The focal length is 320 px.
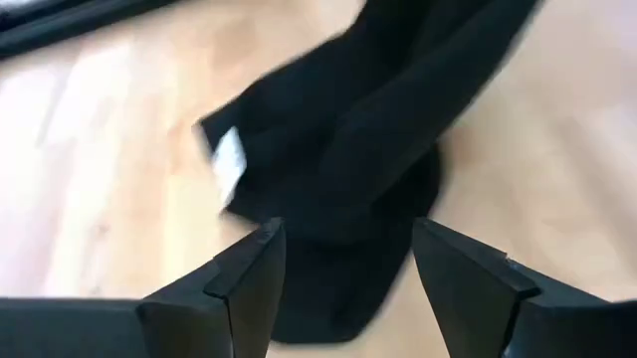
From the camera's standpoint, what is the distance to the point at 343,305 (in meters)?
0.191

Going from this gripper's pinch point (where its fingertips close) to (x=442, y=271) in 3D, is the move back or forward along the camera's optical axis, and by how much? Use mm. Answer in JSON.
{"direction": "back", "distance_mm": 23}

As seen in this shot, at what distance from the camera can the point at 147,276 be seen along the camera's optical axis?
0.232 meters

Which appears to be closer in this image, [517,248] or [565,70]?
[517,248]

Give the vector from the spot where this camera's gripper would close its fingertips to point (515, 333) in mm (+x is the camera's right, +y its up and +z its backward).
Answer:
(26, -9, 50)

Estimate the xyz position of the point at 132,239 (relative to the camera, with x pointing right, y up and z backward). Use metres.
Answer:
(-0.146, -0.044, -0.249)

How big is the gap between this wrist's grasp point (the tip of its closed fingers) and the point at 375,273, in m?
0.097

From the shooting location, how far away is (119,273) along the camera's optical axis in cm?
23.7

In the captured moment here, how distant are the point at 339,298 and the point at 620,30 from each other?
0.295m

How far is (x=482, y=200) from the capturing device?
209 mm

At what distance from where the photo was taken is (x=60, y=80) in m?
0.368

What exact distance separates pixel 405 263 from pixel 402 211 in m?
0.033

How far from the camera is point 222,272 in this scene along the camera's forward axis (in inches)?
2.68

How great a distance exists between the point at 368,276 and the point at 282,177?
0.287 ft

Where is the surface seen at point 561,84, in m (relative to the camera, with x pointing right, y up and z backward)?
(0.179, 0.073, -0.237)

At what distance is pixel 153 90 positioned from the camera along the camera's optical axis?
325mm

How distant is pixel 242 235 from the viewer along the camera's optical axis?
23.2cm

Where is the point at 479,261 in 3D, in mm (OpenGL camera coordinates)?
(36, -18, -72)

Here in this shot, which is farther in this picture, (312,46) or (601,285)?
(312,46)

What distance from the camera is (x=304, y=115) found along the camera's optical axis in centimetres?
23.1

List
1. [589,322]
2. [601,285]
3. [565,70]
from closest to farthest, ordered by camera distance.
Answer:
[589,322] < [601,285] < [565,70]

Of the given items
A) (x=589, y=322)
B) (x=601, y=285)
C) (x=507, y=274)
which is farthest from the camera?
(x=601, y=285)

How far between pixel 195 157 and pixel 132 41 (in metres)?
0.211

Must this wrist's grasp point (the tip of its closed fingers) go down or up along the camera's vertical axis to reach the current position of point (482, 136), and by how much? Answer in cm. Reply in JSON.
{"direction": "up", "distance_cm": 5.2}

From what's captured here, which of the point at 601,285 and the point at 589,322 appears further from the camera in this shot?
the point at 601,285

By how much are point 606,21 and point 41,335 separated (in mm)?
368

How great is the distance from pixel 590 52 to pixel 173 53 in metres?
0.383
